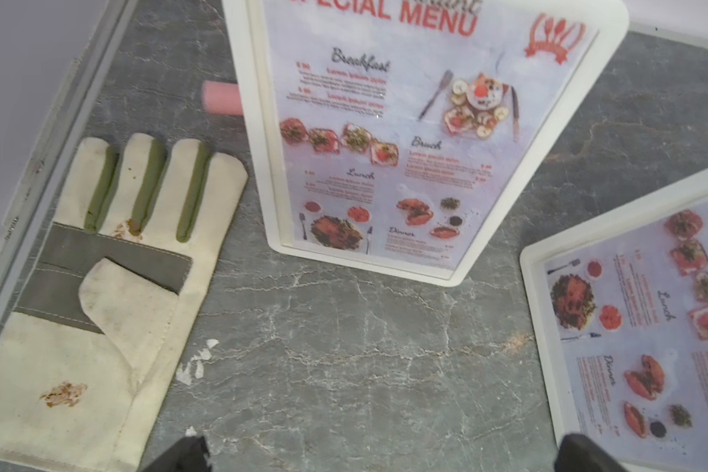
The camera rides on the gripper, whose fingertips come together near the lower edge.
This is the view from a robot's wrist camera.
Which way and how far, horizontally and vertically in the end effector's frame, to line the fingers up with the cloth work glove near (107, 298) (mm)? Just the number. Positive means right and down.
[-213, 71]

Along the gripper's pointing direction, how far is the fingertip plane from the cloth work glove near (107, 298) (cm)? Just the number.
17.9

